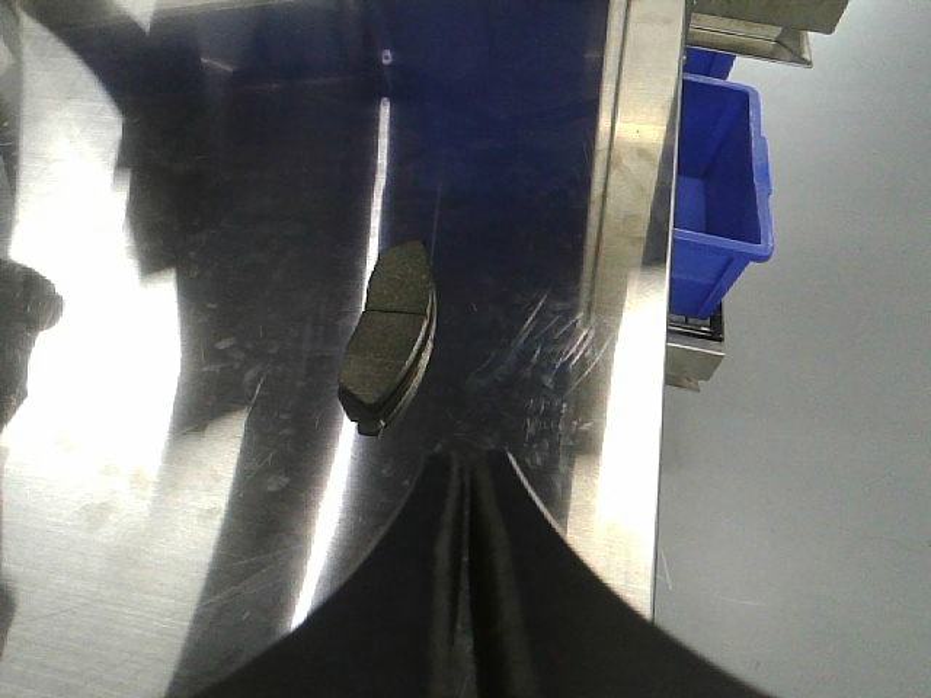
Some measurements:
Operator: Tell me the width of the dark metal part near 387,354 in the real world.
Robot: 3.7 centimeters
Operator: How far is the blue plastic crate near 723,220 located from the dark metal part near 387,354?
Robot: 96.8 centimeters
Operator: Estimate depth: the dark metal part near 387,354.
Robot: 33.7 centimeters
